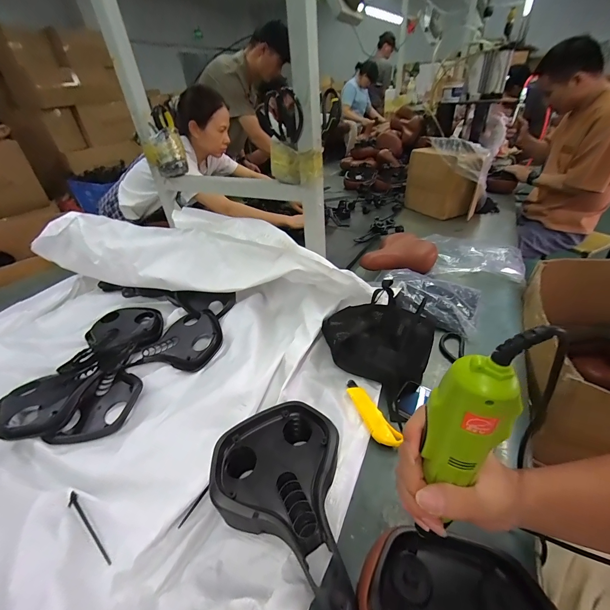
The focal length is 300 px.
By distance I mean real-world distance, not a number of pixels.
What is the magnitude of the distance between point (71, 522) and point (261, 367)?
335 millimetres

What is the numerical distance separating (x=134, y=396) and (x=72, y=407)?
0.338 feet

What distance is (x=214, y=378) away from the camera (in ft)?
1.946

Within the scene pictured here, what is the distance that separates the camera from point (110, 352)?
633mm

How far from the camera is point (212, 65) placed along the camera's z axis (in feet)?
4.765

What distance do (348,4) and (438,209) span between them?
4.231 feet

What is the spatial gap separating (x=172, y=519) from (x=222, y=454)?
0.102 metres

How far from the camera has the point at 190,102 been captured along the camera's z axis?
1060 millimetres

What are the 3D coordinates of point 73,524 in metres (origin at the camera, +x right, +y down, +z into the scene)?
(-0.304, 0.288, 0.392)

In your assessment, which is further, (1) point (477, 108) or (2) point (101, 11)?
(1) point (477, 108)

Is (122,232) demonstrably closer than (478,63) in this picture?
Yes

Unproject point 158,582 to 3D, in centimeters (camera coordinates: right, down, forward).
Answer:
(-17.7, 33.7, 36.1)

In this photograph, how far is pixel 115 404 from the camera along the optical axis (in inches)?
22.41

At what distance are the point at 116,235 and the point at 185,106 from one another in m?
0.580

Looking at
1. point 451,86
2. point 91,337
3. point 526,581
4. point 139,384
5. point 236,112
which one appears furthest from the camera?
point 451,86

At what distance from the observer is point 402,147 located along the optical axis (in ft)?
6.397

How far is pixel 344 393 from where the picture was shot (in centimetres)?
58.6

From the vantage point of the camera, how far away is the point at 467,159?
3.687 feet

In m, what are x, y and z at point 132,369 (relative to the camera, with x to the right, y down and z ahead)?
(-0.360, 0.135, 0.622)

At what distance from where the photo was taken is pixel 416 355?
0.592 metres

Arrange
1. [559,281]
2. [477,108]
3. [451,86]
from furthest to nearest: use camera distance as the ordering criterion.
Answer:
[477,108] → [451,86] → [559,281]

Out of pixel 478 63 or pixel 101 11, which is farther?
pixel 478 63

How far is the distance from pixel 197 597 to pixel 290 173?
743 millimetres
